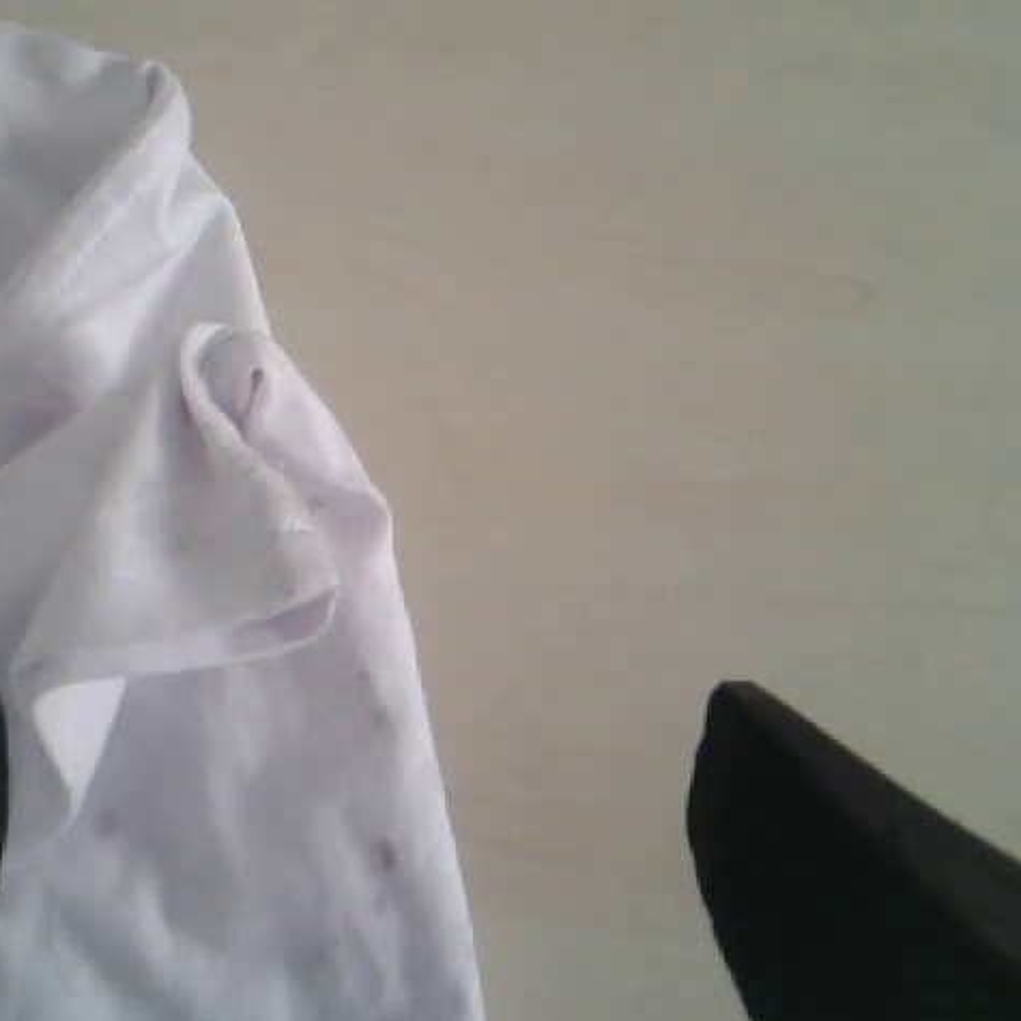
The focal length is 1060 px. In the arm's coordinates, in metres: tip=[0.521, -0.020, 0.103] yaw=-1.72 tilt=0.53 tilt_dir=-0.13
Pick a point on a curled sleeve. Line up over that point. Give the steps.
Curled sleeve: at (228, 519)
Going straight down, the gripper lands at: (359, 720)
Error right in the image ≈ -0.025 m
Error up in the image ≈ 0.036 m
Image right, in the arm's axes = (cos(yaw), sin(yaw)) = (cos(-1.72), sin(-1.72)) = (-0.149, -0.989)
Image up, in the arm's axes = (-sin(yaw), cos(yaw)) = (0.989, -0.149)
Move = error right * image right + error up * image up = -0.025 * (-0.149, -0.989) + 0.036 * (0.989, -0.149) = (0.039, 0.019) m
Goal = tip + move = (0.521, -0.020) + (0.039, 0.019) = (0.560, -0.001) m
Length of the move = sqrt(0.039^2 + 0.019^2) = 0.043 m
Lined up before the move (within 0.02 m)? 0.043 >= 0.02, so no
